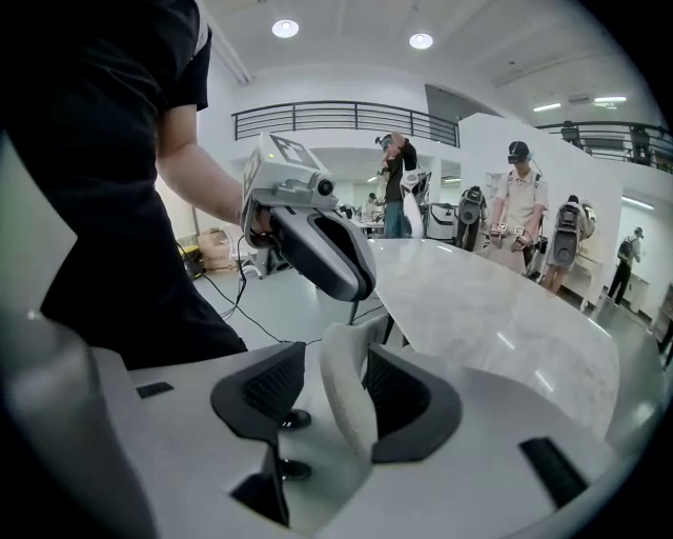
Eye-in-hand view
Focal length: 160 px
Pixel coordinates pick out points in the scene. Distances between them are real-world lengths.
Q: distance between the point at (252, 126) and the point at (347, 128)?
243.2 cm
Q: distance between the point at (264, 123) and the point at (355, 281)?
501.5 cm
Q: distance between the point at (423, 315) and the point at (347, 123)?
464.6 cm
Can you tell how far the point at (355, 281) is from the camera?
11.4 cm
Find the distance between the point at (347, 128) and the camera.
317.0 cm
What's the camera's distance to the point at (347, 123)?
318.7 cm
